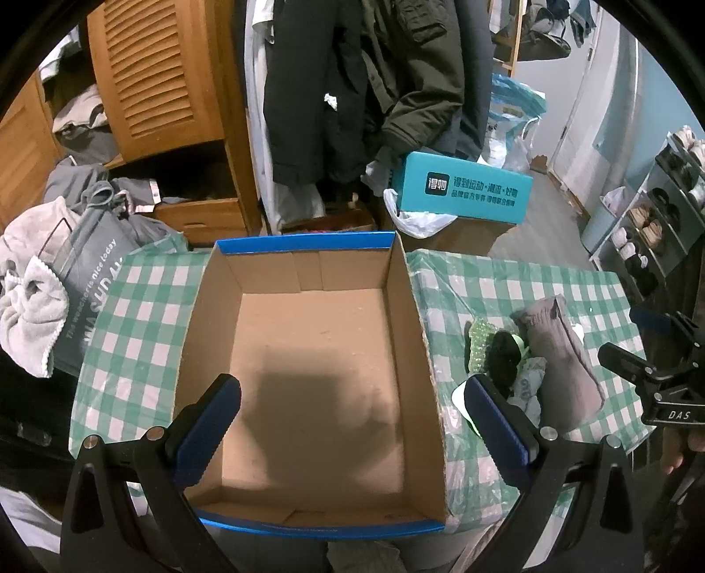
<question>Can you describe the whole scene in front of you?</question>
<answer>I'm looking down at a table with a green and white checkered cover, where an empty cardboard box stands open and a few soft items, including a grey one, lie to its right. Behind the table are dark jackets hanging up, a wooden cabinet with louvred doors and a turquoise box. A rack of shoes stands on the right, and a grey bag and pale towels are piled on the left.</answer>
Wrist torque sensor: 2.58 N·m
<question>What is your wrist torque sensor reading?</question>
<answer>My wrist torque sensor reads 2.58 N·m.</answer>
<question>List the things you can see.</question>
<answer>I can see an open cardboard box, a checkered tablecloth, a grey soft item, hanging jackets, a wooden cabinet, a turquoise box, a shoe rack, a grey bag, pale towels and dark gripper arms.</answer>
<question>Does the point at (x=336, y=176) appear closer to the camera than the open box @ (x=308, y=352) in this picture? Yes or no?</question>
<answer>no</answer>
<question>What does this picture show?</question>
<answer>An open, empty cardboard box with blue-edged ends sits on a green and white checkered tablecloth in a cluttered room, with dark gripper arms reaching in from the bottom.</answer>
